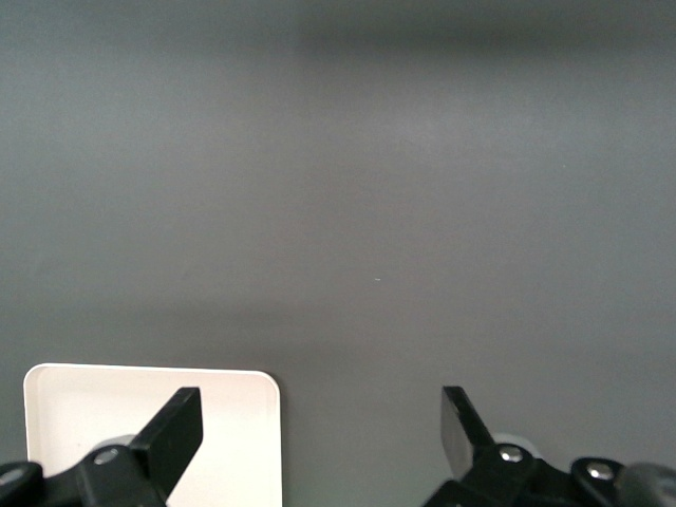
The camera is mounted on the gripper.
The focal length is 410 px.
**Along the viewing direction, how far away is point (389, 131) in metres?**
0.535 metres

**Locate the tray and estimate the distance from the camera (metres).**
(228, 407), 0.592 metres

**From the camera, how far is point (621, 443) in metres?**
0.582 metres

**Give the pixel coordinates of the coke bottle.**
no coke bottle visible

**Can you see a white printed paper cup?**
nope

